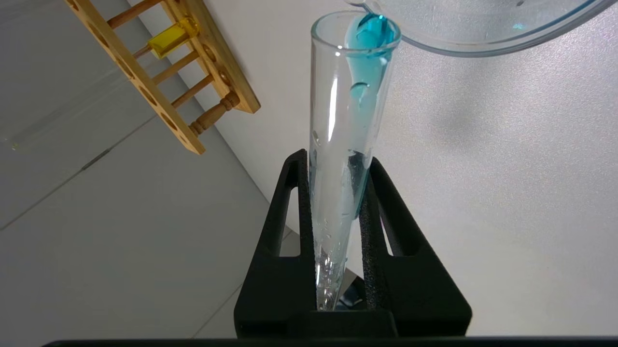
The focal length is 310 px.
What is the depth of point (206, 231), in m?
0.623
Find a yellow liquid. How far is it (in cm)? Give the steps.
Location: (175, 36)
Opposite edges: (153, 50), (194, 22)
Size in pixels = √((194 - 153)² + (50 - 22)²) = 50 px
True size ≈ 4.7 cm
Depth = focal length × true size / size in pixels = 310 × 4.7 / 50 = 29.1 cm
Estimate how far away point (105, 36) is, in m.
0.235
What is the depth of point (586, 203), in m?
0.149
